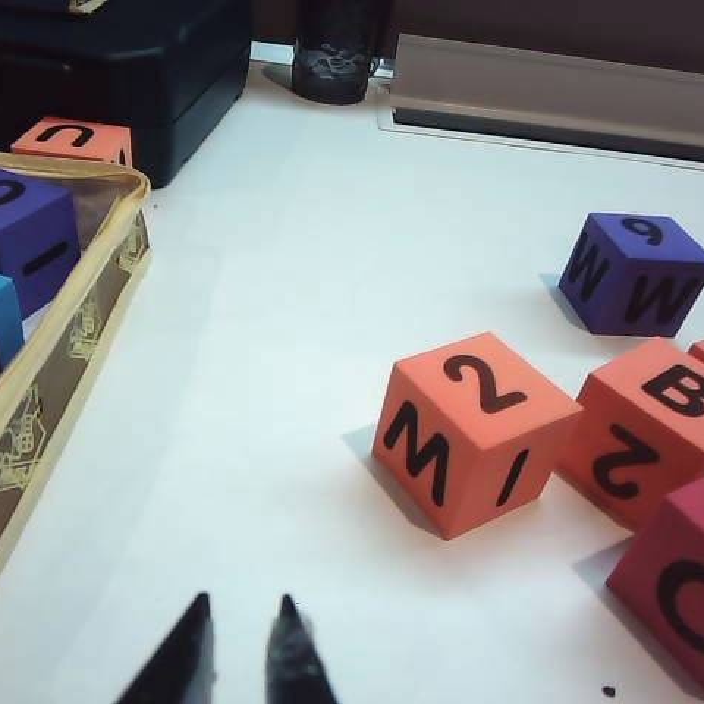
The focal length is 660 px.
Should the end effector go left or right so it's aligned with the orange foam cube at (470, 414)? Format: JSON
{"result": "right"}
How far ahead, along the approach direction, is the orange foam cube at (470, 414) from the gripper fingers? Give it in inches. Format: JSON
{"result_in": 5.1}
